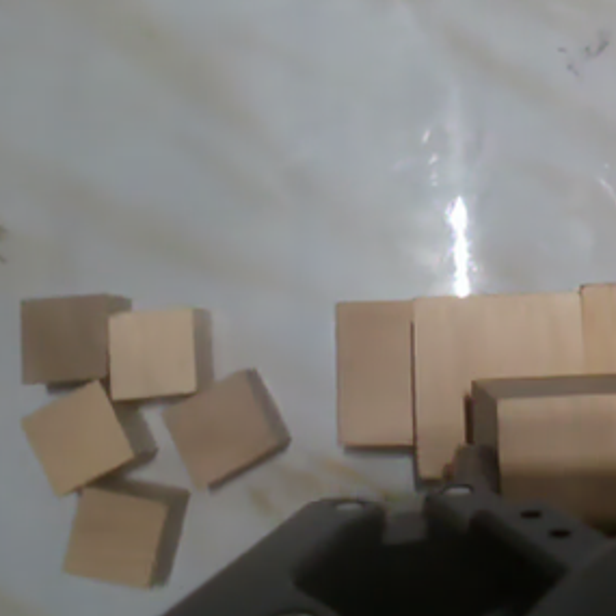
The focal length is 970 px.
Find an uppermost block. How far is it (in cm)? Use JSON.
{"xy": [63, 320], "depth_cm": 33.8}
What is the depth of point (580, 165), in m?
0.38
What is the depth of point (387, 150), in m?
0.38
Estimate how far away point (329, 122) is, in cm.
37.9
